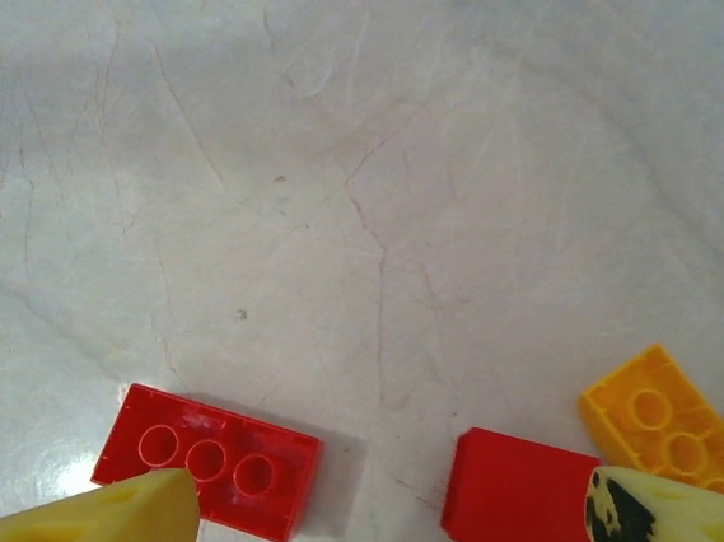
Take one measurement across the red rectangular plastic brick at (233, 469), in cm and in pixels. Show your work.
Real span ~ 6.5 cm
Opposite edges: (112, 429), (307, 494)
Span in pixels = sqrt((307 - 112)**2 + (494 - 429)**2) = 206 px
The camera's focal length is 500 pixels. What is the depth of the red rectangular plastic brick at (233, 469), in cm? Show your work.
Distance = focal length * real span / span in pixels = 500 * 6.5 / 206 = 15.8 cm
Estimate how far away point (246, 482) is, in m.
0.151
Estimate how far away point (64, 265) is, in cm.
19.9
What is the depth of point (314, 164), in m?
0.212
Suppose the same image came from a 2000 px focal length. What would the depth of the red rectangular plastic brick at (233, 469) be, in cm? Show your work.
Distance = focal length * real span / span in pixels = 2000 * 6.5 / 206 = 63.1 cm
